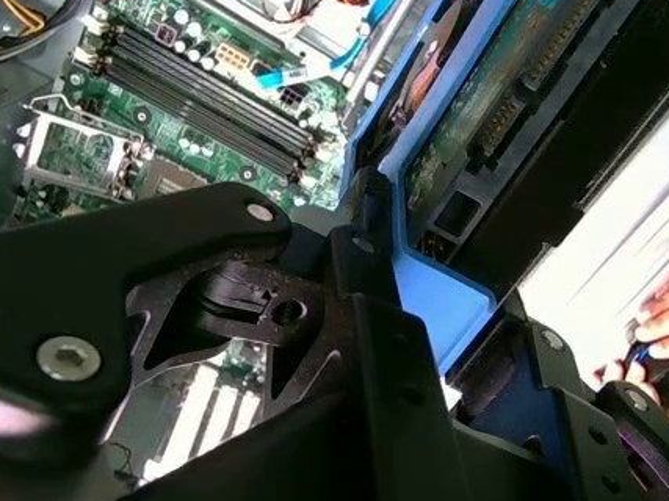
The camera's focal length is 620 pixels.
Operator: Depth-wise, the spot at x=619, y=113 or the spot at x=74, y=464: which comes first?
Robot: spot at x=74, y=464
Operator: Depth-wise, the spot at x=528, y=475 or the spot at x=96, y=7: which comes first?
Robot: spot at x=528, y=475
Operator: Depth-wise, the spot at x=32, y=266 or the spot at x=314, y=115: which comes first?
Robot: spot at x=32, y=266
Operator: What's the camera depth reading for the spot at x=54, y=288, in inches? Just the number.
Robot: 3.0
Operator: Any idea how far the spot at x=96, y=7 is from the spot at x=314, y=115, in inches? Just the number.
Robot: 5.5
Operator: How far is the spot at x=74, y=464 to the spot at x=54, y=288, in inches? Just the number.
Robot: 0.8
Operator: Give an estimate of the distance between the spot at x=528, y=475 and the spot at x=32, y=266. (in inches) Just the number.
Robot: 2.8
